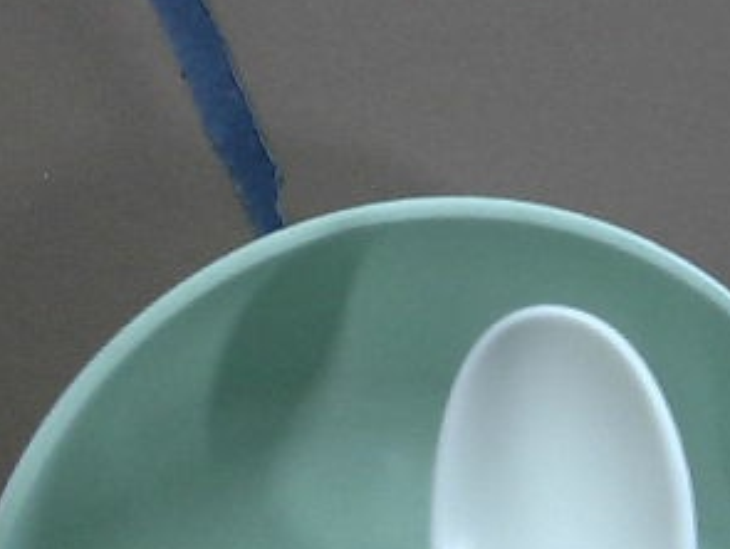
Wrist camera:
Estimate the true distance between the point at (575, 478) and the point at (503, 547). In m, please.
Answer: 0.014m.
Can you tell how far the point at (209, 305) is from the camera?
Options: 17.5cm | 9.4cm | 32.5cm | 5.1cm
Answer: 17.5cm
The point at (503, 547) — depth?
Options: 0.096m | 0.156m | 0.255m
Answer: 0.156m
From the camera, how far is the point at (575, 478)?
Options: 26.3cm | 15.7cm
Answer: 15.7cm
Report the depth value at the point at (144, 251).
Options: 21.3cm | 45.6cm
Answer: 21.3cm
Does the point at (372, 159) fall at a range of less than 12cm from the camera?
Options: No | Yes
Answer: No
